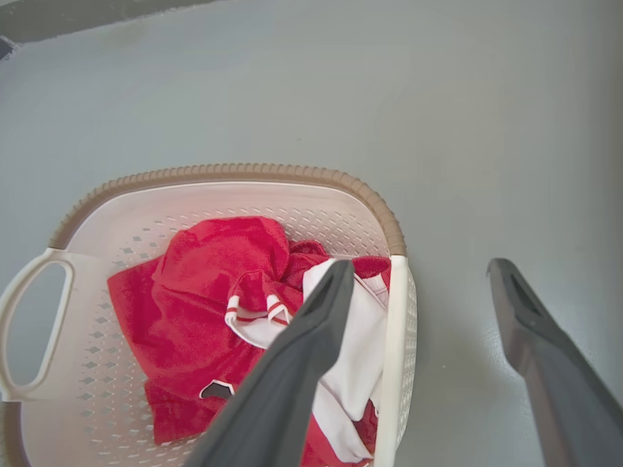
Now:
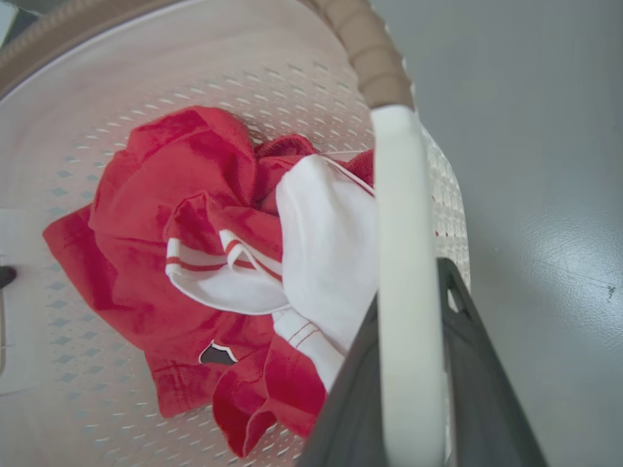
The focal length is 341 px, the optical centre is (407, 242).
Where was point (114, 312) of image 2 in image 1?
[143, 347]
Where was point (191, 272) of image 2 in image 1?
[239, 320]
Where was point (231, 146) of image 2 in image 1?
[275, 243]
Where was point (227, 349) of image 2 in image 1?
[229, 386]
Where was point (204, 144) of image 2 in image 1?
[254, 238]
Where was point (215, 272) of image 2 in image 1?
[252, 323]
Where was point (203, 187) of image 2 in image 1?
[257, 266]
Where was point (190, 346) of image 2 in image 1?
[191, 384]
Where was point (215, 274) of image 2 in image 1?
[252, 323]
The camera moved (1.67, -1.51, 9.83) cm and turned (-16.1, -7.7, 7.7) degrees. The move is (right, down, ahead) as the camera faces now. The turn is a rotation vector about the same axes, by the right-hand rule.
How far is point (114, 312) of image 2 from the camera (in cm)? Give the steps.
Same point in image 1: (143, 347)
Lens distortion: too large to triangulate
Depth ≈ 19.5 cm
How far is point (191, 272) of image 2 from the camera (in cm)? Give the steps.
Same point in image 1: (239, 320)
Lens distortion: small
With the camera's turn undone = (239, 320) rotated by (16.1, 7.7, -7.7) degrees = (302, 239)
Disparity in x = 302 - 191 = 111 px
Pixels from centre = 302 - 407 = -105 px
Depth = (focal length * move right - pixels from centre * move ahead) / disparity = (341 * 1.67 - (-105) * 9.83) / 111 = (569.47 - (-1032.15)) / 111 = 1601.62 / 111 = 14.4 cm
